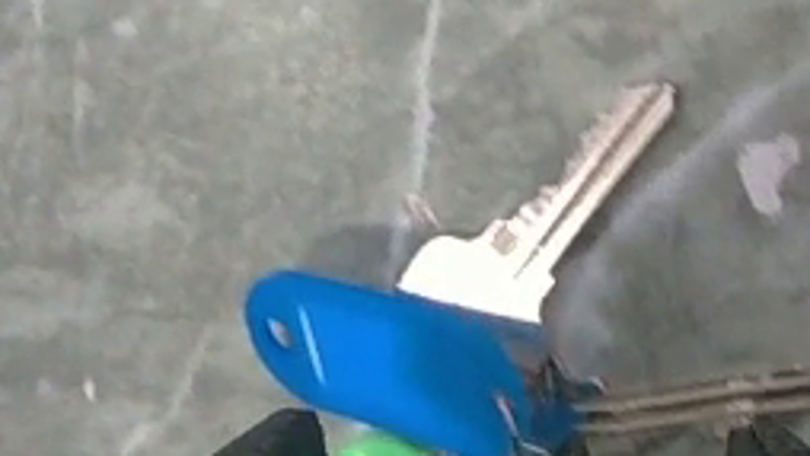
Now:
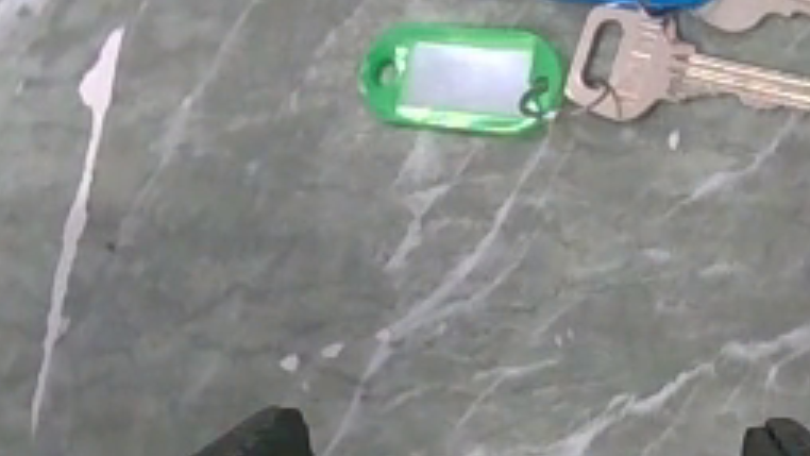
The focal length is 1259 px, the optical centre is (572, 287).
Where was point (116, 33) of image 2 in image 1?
out of view
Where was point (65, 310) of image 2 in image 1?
out of view
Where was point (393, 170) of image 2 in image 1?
out of view
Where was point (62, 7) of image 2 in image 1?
out of view
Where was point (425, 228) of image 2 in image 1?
out of view
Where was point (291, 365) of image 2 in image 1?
out of view
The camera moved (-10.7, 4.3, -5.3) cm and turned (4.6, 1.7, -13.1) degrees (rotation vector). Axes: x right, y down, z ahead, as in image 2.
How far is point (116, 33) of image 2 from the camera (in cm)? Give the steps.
Same point in image 1: out of view, so can't triangulate
Depth ≈ 30.8 cm
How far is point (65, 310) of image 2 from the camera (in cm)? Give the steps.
Same point in image 1: out of view, so can't triangulate
Depth ≈ 30.2 cm
